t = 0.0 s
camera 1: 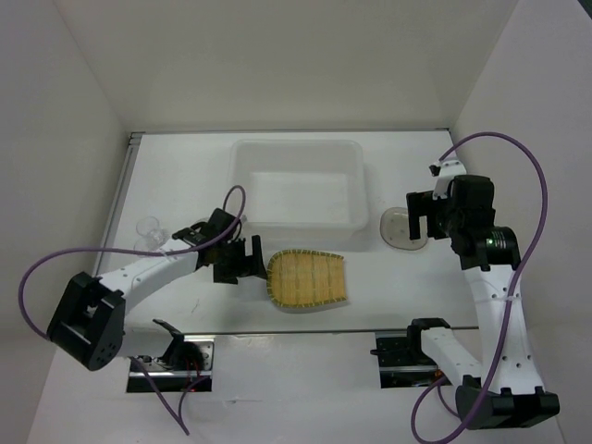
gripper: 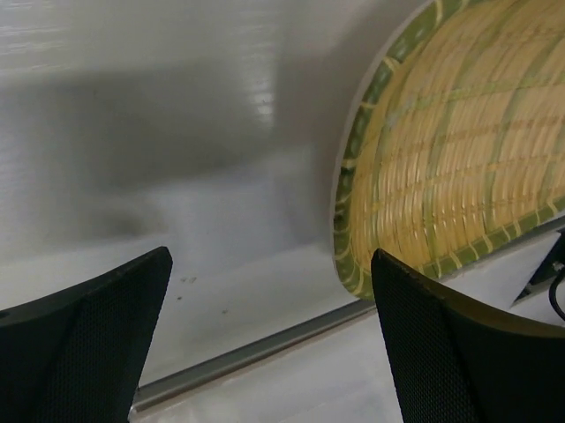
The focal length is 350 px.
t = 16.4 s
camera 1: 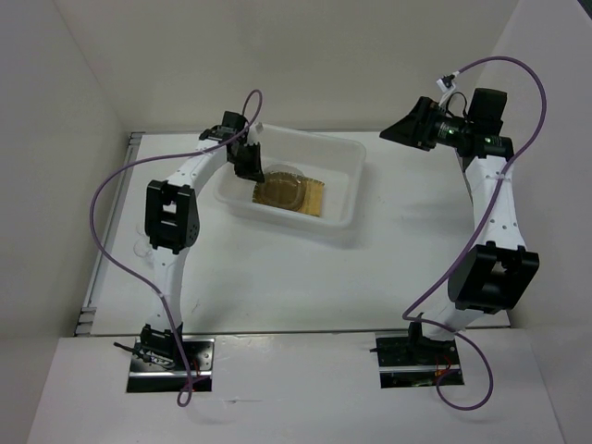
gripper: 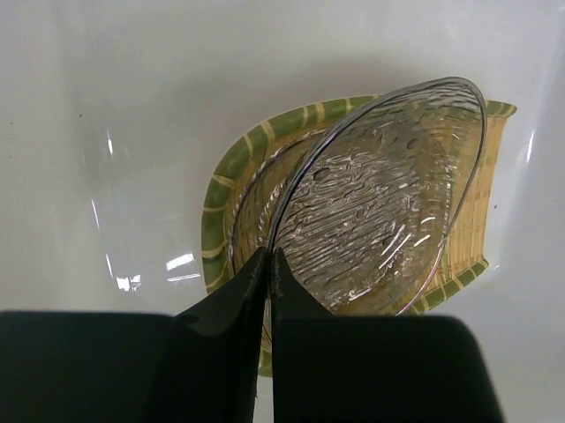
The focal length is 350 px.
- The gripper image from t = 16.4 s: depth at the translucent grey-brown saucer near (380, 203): 19 cm
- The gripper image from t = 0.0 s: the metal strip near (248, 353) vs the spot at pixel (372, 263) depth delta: 10 cm
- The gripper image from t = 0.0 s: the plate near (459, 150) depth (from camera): 20 cm
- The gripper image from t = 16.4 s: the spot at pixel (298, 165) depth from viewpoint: 16 cm
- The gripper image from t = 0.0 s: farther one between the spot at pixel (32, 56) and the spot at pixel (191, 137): the spot at pixel (191, 137)
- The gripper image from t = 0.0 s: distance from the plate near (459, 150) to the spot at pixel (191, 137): 15 cm
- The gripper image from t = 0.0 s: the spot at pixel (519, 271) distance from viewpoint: 36 cm
